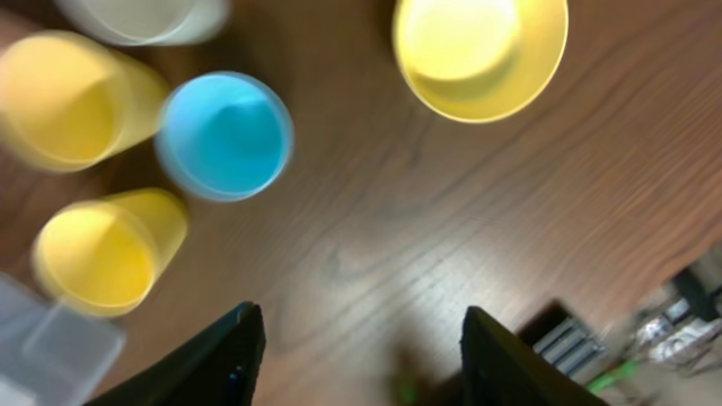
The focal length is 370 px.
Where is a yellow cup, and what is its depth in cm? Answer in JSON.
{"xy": [108, 241], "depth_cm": 28.5}
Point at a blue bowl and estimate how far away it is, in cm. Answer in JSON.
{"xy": [223, 140], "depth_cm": 28.8}
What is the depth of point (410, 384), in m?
0.379
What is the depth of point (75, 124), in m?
0.247
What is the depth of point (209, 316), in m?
0.347
